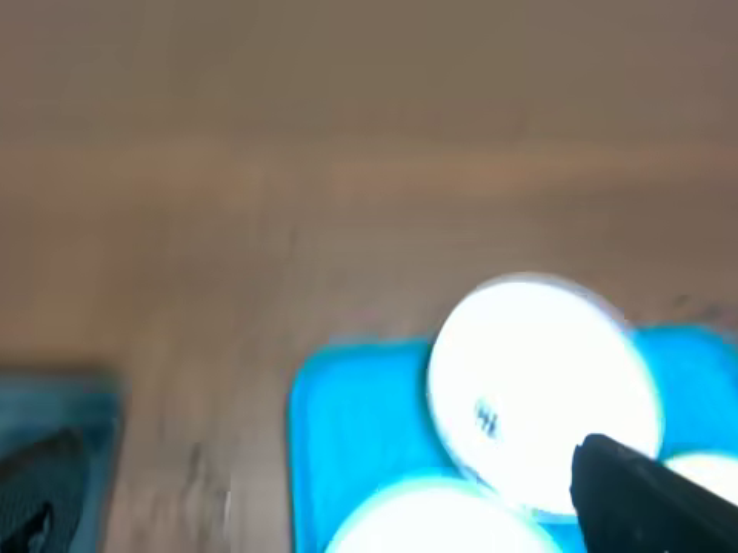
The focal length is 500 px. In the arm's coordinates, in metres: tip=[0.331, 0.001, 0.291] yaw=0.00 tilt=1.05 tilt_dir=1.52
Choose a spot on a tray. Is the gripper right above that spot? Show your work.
Tray: at (360, 415)
Going straight down, the gripper lands: below the image
Error right in the image ≈ 0.051 m
Error up in the image ≈ 0.109 m
Image right, in the arm's axes = (cos(yaw), sin(yaw)) = (cos(0.00), sin(0.00)) = (1.000, 0.000)
Image up, in the arm's axes = (-sin(yaw), cos(yaw)) = (0.000, 1.000)
Move = error right · image right + error up · image up = 0.051 · (1.000, 0.000) + 0.109 · (0.000, 1.000) = (0.051, 0.109) m
Goal = tip + move = (0.331, 0.001) + (0.051, 0.109) = (0.382, 0.110) m
Distance to move = √(0.051² + 0.109²) = 0.120 m
Lined up (within 0.02 m)? 0.120 ≥ 0.02, so no
